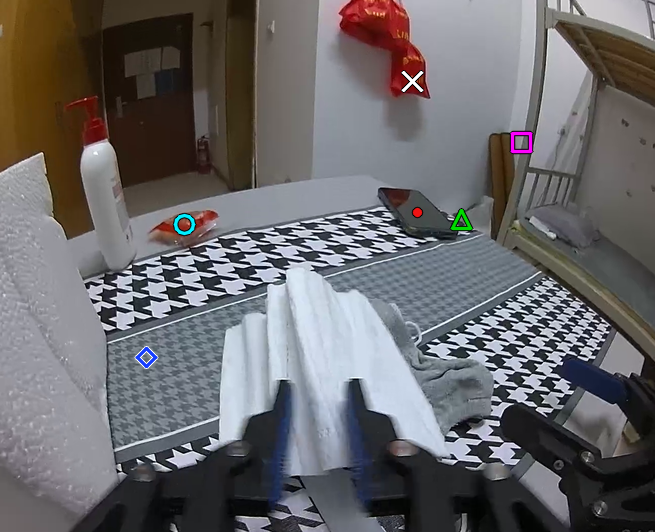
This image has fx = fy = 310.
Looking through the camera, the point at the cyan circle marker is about 0.347 m away.
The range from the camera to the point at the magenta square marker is 1.895 m.
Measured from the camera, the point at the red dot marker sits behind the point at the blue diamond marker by 0.237 m.
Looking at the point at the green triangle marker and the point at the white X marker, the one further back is the point at the green triangle marker.
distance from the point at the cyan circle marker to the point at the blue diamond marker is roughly 0.191 m
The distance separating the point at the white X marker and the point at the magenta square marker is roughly 1.210 m.
